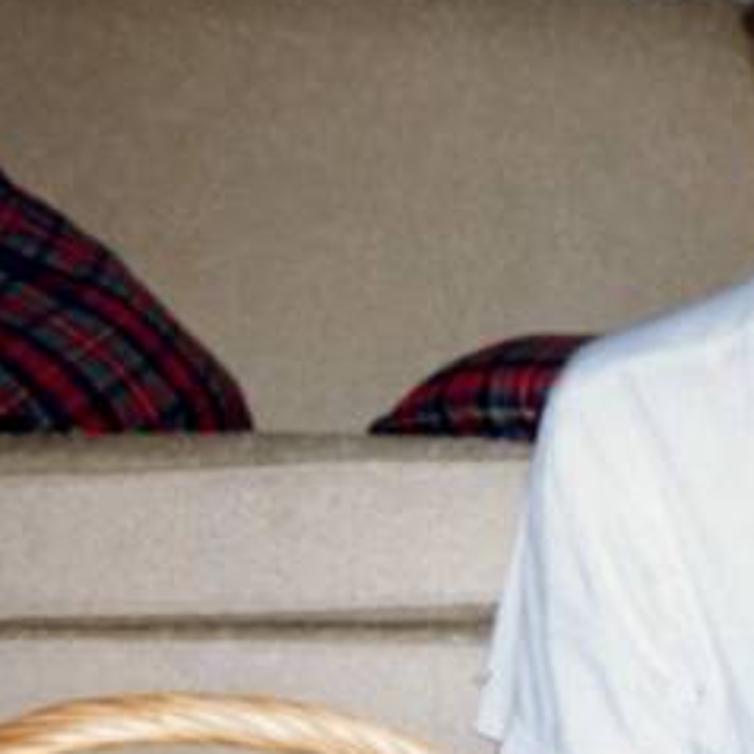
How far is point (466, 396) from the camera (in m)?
2.061
